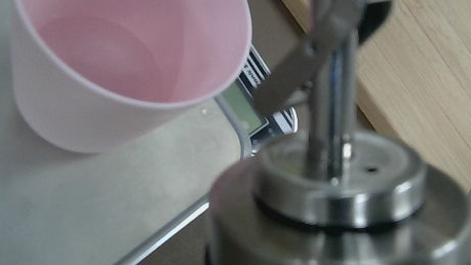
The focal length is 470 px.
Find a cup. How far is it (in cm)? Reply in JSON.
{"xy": [130, 21], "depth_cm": 21.2}
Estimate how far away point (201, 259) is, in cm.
26.0
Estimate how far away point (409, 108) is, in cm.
37.6
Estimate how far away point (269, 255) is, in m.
0.15
